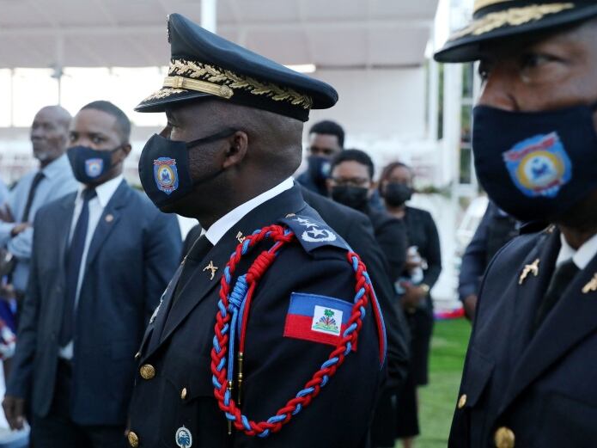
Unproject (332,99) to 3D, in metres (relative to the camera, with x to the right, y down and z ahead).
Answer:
(0.10, -0.38, 2.09)

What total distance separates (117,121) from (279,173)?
1.85 m

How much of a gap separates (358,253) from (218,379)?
1347mm

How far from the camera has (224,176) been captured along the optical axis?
192 centimetres

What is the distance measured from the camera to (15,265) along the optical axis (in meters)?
4.45

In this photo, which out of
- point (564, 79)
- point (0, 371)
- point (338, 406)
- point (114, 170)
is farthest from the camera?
point (0, 371)

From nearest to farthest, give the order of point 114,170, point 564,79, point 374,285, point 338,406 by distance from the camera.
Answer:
1. point 564,79
2. point 338,406
3. point 374,285
4. point 114,170

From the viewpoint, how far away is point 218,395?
164cm

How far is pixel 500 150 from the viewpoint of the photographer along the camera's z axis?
1.25m

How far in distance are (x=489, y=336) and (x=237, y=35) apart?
14.5 metres

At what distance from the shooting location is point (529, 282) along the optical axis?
4.76 ft

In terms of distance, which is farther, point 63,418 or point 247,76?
point 63,418

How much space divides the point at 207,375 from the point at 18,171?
13.0 metres

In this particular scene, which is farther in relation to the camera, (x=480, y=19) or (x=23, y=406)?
(x=23, y=406)

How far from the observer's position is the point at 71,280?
10.4 ft

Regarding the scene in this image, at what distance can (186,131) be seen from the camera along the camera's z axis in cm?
192

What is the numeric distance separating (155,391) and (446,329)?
8455 mm

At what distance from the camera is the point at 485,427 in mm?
1384

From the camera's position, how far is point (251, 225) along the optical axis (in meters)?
1.92

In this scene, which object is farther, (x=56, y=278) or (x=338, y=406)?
(x=56, y=278)

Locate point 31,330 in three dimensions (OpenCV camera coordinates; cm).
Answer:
(-128, 51, 329)

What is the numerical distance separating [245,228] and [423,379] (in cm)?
364

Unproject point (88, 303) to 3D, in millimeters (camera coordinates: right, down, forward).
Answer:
(-951, 362, 3125)
